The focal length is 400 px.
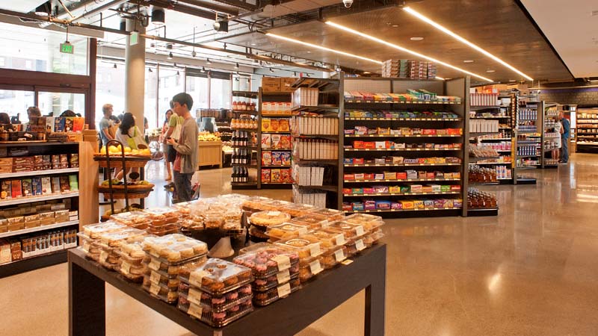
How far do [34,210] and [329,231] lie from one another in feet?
11.6

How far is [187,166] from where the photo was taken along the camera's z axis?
511 centimetres

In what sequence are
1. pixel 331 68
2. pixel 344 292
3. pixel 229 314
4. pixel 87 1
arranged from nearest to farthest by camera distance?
pixel 229 314
pixel 344 292
pixel 87 1
pixel 331 68

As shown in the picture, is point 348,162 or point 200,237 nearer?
point 200,237

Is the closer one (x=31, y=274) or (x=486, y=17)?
(x=31, y=274)

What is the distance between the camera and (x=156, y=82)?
18422 millimetres

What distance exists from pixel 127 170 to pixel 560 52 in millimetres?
13610

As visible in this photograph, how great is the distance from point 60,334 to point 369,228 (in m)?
2.31

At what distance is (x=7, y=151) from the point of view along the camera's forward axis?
400cm

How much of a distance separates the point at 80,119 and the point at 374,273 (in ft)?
14.4

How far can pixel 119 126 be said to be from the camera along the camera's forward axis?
648 cm

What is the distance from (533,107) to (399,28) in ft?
19.7

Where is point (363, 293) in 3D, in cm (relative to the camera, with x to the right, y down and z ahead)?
(57, 111, 357)

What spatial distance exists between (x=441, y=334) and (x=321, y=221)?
1397 millimetres

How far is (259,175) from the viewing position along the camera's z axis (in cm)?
949

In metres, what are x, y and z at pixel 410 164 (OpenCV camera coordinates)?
(1.87, -0.06, 6.77)

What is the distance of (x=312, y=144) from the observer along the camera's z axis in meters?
6.47

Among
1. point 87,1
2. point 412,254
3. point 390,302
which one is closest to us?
point 390,302

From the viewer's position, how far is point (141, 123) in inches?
460

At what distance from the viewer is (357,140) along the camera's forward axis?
6.64 metres

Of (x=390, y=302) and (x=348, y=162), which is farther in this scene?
(x=348, y=162)

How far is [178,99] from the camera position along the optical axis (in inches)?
200

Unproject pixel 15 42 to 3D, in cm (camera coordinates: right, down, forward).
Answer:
(-817, -361, 1166)
